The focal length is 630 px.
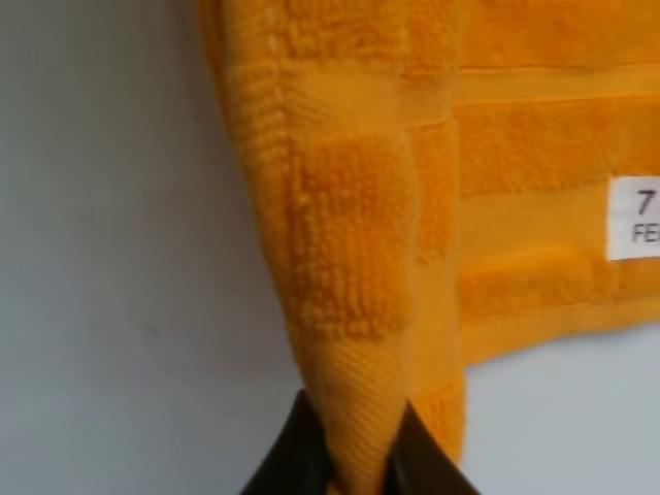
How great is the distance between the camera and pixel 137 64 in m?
0.157

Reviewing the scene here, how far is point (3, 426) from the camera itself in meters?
0.187

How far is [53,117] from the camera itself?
0.512ft

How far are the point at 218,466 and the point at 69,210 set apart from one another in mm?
104

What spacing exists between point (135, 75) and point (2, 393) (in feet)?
0.324

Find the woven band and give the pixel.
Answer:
[352, 113]

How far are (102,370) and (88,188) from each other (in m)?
0.057

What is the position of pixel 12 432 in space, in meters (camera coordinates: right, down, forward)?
(-0.095, 0.055, 0.189)

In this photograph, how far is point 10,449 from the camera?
191 millimetres

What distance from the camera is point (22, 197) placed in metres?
0.161

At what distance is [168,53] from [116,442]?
0.100 meters

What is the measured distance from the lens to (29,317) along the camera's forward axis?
0.574ft

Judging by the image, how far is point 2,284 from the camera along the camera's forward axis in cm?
16.9

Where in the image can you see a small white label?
[632, 218]

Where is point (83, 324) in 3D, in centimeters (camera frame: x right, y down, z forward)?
(-7.1, 2.1, 18.1)

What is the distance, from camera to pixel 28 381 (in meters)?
0.183
